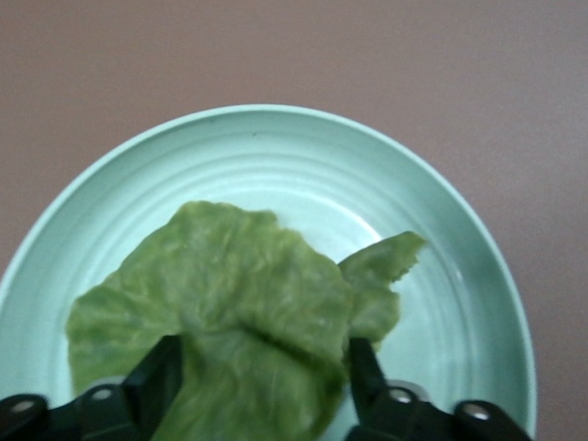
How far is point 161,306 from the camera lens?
0.15 metres

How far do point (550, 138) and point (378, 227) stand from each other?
128mm

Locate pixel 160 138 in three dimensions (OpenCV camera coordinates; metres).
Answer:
(-0.061, -0.038, 0.178)

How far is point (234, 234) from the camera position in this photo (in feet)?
0.53

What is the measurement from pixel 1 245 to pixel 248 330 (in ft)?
0.47

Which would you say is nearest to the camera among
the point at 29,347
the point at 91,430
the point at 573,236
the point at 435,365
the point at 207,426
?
the point at 91,430

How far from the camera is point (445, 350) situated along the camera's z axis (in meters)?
0.19

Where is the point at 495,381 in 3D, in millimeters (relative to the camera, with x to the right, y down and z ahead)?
(93, 75, 180)

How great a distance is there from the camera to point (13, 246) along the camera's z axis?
197 mm

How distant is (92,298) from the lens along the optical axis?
14.8cm

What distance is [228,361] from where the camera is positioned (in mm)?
146

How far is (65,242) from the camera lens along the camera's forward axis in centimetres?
16.7

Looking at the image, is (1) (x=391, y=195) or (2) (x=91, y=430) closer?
(2) (x=91, y=430)

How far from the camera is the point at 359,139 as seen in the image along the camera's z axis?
0.20 meters

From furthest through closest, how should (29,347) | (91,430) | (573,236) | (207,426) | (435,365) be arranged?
(573,236) > (435,365) > (29,347) > (207,426) > (91,430)

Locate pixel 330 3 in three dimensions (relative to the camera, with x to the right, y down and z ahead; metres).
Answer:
(0.024, -0.142, 0.252)

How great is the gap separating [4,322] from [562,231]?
276 mm

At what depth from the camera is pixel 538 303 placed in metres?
0.21

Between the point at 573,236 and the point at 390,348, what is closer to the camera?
the point at 390,348

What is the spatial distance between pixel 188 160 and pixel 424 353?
0.488 feet

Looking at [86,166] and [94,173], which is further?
[86,166]

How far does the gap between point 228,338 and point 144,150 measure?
0.09 meters
